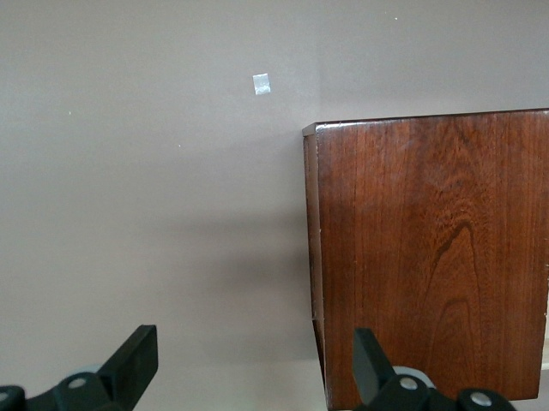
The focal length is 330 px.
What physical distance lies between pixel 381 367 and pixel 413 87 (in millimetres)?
515

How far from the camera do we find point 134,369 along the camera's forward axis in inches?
5.02

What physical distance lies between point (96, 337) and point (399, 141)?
0.617 meters

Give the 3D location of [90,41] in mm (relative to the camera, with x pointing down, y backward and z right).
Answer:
(-261, -512, -290)

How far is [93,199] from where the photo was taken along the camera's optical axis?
0.561 metres

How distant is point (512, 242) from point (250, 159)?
1.231 ft

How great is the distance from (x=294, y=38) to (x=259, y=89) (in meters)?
0.093

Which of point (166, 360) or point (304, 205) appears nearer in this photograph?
point (304, 205)

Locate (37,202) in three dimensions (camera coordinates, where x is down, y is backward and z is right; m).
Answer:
(-0.011, -0.562, -0.409)

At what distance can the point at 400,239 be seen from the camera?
1.173 feet

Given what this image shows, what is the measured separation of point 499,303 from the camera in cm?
37.4

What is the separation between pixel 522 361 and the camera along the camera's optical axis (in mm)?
390

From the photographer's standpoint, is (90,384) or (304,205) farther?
(304,205)

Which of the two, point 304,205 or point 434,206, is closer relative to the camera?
point 434,206

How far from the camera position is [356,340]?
142 mm

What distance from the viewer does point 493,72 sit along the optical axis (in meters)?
0.523

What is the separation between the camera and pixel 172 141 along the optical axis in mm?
543
